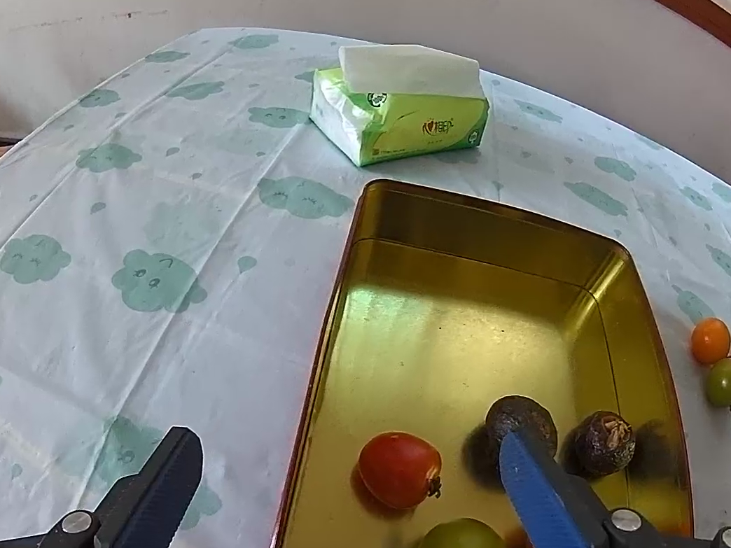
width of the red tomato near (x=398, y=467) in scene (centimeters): 3
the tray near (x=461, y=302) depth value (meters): 0.25
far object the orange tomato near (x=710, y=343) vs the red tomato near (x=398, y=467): orange tomato
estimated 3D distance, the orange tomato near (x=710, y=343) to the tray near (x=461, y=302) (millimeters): 199
